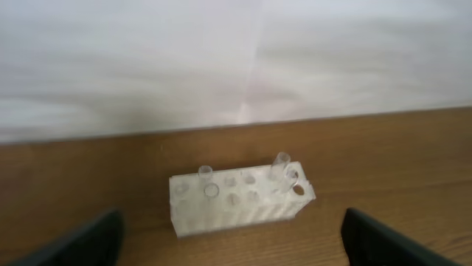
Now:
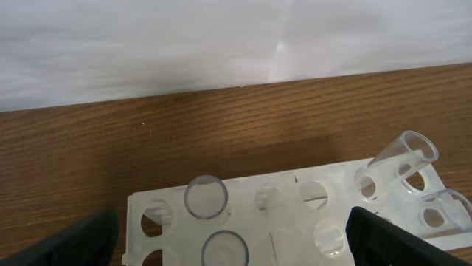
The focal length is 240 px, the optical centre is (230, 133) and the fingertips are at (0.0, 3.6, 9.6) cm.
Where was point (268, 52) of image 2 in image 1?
[236, 108]
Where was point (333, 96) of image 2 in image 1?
[276, 133]
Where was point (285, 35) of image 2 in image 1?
[246, 100]
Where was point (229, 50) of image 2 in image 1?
[214, 107]
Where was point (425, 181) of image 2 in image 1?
[298, 175]
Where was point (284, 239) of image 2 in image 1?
[236, 197]
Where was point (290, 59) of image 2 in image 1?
[249, 112]
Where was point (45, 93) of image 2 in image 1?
[99, 128]
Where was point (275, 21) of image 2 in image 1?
[240, 93]
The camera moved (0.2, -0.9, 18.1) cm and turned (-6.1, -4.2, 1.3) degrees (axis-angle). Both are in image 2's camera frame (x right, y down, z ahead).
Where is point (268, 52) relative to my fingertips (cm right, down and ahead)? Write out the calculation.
Match in image 1: (236, 108)
Lens distortion: small
With the camera's turn undone = (236, 108) rotated by (6.1, 4.2, -1.3) degrees = (253, 81)
Shift in y = 81 − 52 = 29 px
Pixels from centre = 81 − 133 = -52 px
Depth = (focal length × move down − pixels from centre × move ahead) ÷ shift = (240 × (-0.9) − (-52) × 18.1) ÷ 29 = (-216 − (-941.2)) ÷ 29 = 725.2 ÷ 29 = 25.0 cm
Right of the camera = (x − centre x) × depth ÷ focal length = (268 − 230) × 25.0 ÷ 240 = 4.0 cm
Down from the camera = (y − centre y) × depth ÷ focal length = (52 − 133) × 25.0 ÷ 240 = -8.4 cm
From the fingertips = (right, down, depth) − fingertips = (4.0, -8.4, 25.0) − (0.0, 3.6, 9.6) = (4.0, -12.0, 15.4) cm
If I closed now, would that point be between the fingertips? no
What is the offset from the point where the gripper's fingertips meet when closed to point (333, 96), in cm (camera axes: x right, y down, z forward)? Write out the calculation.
Match in image 1: (276, 133)
Lens distortion: small
With the camera's turn undone = (276, 133) rotated by (6.1, 4.2, -1.3) degrees = (295, 106)
Shift in x = 295 − 333 = -38 px
Pixels from centre = 295 − 230 = 65 px
Depth = (focal length × move right − pixels from centre × move ahead) ÷ shift = (240 × 0.2 − 65 × 18.1) ÷ (-38) = (48 − 1176.5) ÷ (-38) = -1128.5 ÷ (-38) = 29.7 cm
Right of the camera = (x − centre x) × depth ÷ focal length = (333 − 230) × 29.7 ÷ 240 = 12.7 cm
Down from the camera = (y − centre y) × depth ÷ focal length = (96 − 133) × 29.7 ÷ 240 = -4.6 cm
From the fingertips = (right, down, depth) − fingertips = (12.7, -4.6, 29.7) − (0.0, 3.6, 9.6) = (12.7, -8.2, 20.1) cm
If I closed now, would that point be between the fingertips? no
